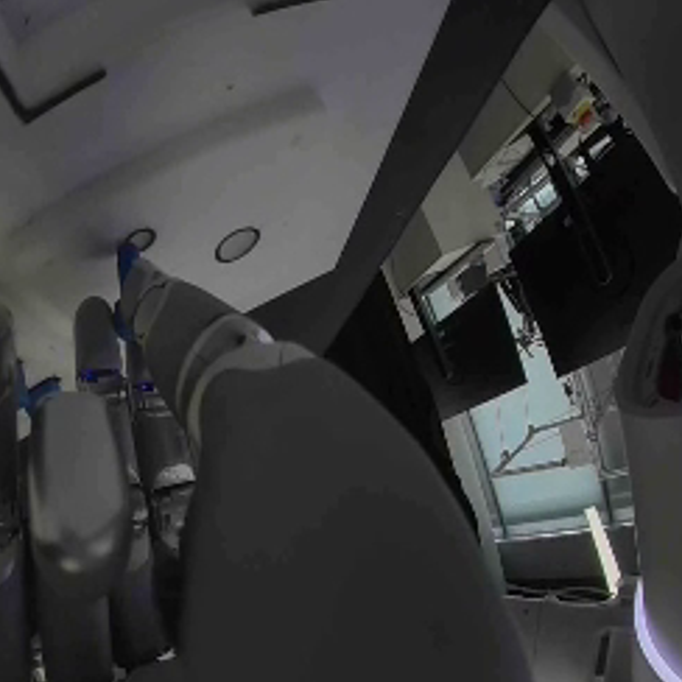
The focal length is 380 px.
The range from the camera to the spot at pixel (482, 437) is 387.2 cm.
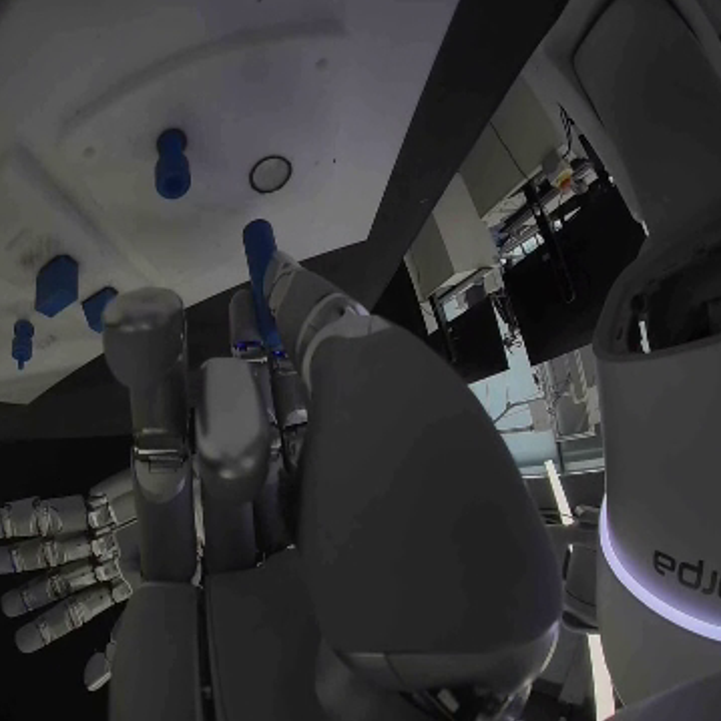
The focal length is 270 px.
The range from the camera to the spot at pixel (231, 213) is 13.3 cm.
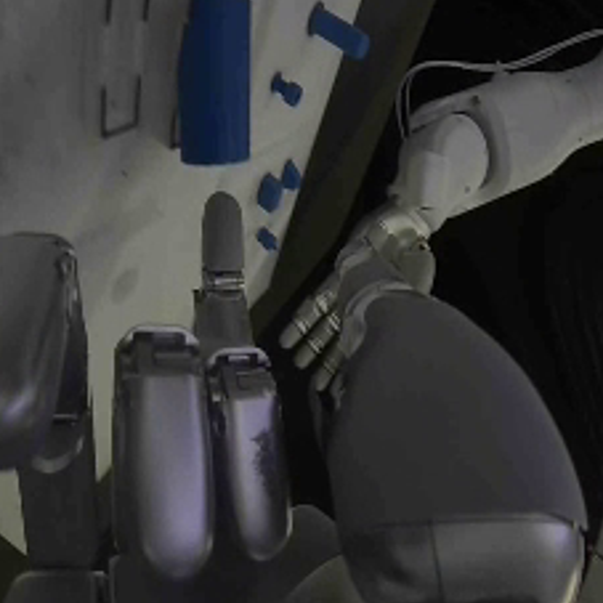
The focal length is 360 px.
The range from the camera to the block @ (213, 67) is 13.2 cm.
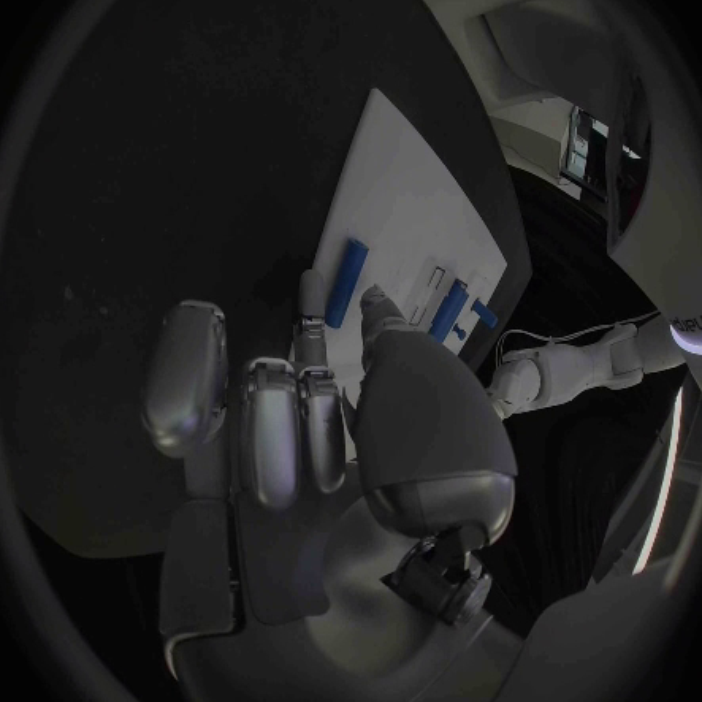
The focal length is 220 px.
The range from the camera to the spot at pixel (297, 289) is 13.6 cm.
